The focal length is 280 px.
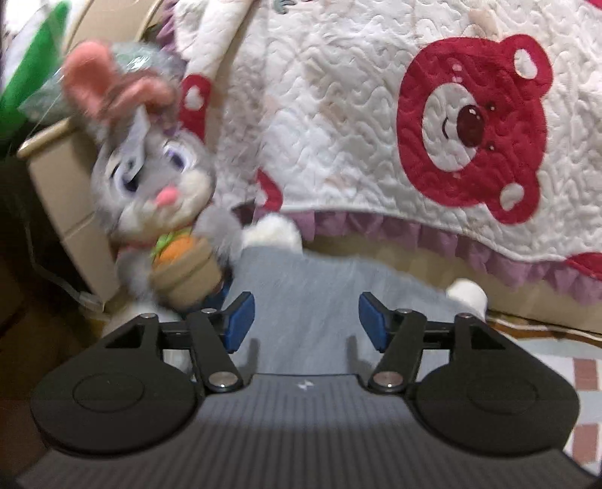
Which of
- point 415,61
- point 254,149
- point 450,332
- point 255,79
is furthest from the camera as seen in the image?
point 254,149

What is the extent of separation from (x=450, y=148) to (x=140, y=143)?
37.8cm

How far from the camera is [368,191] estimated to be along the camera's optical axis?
399 millimetres

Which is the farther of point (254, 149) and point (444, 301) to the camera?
point (254, 149)

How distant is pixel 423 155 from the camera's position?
0.326 metres

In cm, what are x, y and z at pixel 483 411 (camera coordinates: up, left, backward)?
(-3.8, -4.0, -4.4)

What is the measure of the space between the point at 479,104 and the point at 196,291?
402 millimetres

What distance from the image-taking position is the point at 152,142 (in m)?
0.303

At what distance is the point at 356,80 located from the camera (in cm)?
31.5

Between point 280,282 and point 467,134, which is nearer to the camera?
point 280,282

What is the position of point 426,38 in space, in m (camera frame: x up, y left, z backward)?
(0.240, -0.150, -0.249)

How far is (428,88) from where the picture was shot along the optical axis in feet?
0.911

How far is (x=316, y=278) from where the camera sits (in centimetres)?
22.6

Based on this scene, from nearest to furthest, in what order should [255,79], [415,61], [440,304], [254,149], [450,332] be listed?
1. [450,332]
2. [440,304]
3. [415,61]
4. [255,79]
5. [254,149]

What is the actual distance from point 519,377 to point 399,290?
0.560 feet

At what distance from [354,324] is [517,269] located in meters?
0.282

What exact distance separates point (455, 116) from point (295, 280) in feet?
0.875

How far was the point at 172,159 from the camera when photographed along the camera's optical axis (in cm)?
33.3

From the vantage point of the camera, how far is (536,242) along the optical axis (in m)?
0.280

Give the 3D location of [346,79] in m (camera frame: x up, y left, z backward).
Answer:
(0.207, -0.058, -0.319)

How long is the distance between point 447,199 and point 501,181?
81 mm

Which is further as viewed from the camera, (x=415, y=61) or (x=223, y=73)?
(x=223, y=73)

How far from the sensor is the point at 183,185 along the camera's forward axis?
1.092 ft
